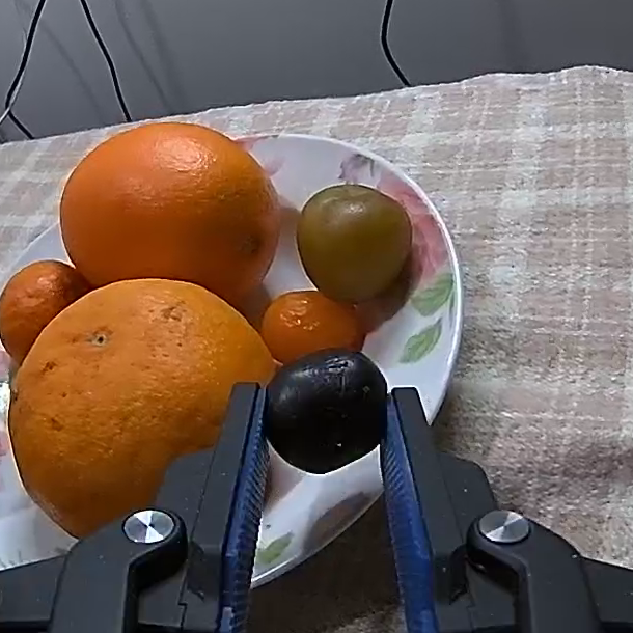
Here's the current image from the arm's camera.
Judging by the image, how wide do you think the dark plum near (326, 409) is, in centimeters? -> I'd say 2.2 centimeters.
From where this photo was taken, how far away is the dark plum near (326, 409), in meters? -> Around 0.113 meters.
